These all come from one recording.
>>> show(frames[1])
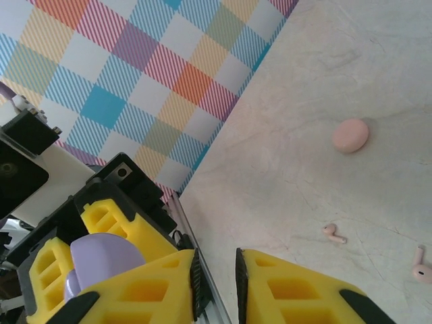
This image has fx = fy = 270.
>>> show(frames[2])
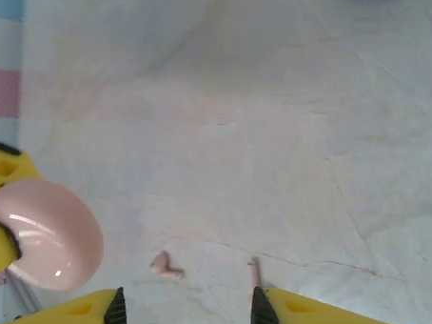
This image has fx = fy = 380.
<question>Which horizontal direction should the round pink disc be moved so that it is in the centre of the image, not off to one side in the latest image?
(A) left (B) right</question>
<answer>(B)</answer>
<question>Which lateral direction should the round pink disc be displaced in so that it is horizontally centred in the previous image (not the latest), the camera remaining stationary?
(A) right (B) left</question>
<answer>(B)</answer>
